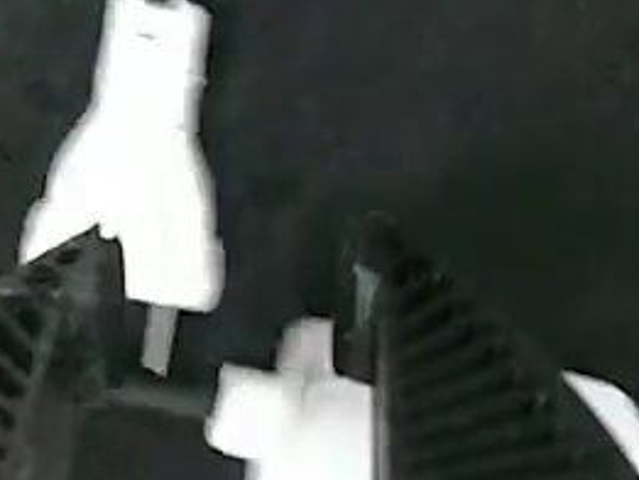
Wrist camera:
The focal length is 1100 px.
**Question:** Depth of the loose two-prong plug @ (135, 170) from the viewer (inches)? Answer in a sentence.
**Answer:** From where the picture was taken, the loose two-prong plug @ (135, 170) is about 5.5 in away.

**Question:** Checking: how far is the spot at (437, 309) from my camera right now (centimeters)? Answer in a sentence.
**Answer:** In camera coordinates, the spot at (437, 309) has a depth of 11.5 cm.

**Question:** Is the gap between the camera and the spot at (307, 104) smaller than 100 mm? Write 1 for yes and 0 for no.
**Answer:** 0

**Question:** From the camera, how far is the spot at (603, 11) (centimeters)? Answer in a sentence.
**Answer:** The distance from the camera to the spot at (603, 11) is 14.1 cm.

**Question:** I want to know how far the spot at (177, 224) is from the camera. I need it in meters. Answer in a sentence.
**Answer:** The camera sees the spot at (177, 224) at a depth of 0.144 m.

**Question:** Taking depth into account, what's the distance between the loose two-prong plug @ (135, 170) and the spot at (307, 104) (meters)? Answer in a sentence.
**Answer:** Taking depth into account, the loose two-prong plug @ (135, 170) and the spot at (307, 104) are 0.024 m apart.

